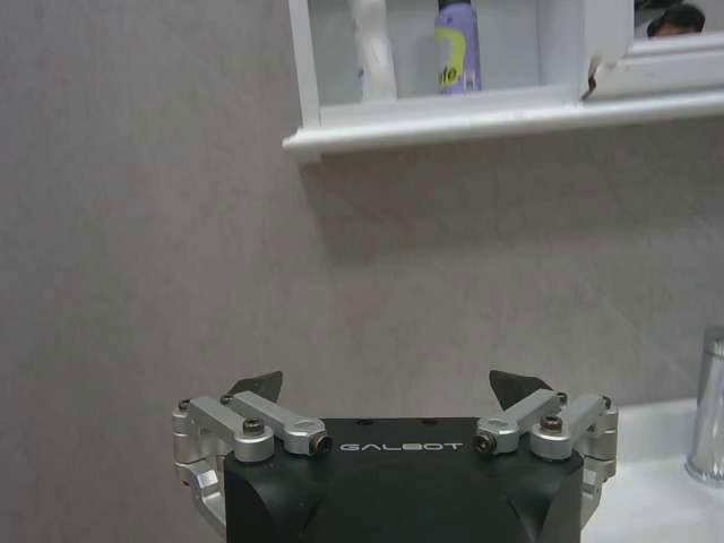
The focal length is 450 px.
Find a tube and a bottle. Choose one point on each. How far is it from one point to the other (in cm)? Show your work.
Tube: pixel (373, 51), depth ≈ 44.8 cm
Bottle: pixel (458, 46), depth ≈ 44.9 cm
Offset in the image plane ≈ 8.6 cm
Depth offset = 44.9 − 44.8 = 0.1 cm
Distance = √(offset in the image plane² + depth offset²) = √(8.6² + 0.1²) = 8.6 cm
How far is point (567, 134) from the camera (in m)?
0.533
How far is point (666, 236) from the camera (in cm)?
56.1
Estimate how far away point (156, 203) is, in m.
0.524
